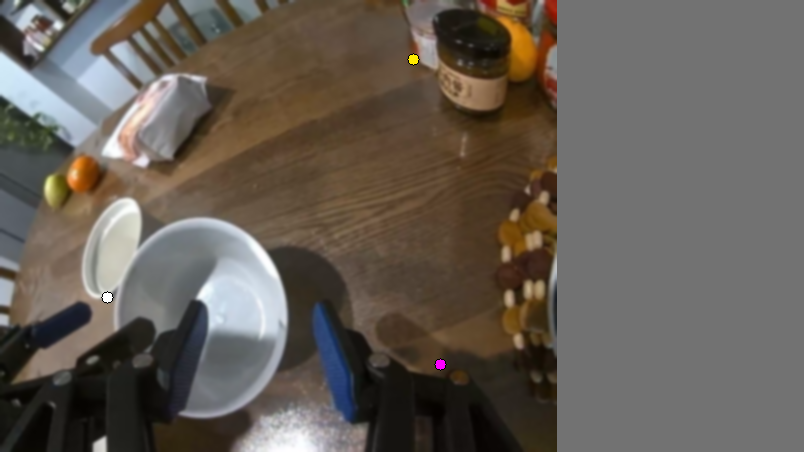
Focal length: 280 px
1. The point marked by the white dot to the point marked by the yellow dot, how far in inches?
13.4 inches.
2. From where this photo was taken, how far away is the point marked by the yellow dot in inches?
8.6 inches.
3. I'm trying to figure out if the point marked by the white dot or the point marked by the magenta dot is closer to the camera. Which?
The point marked by the magenta dot.
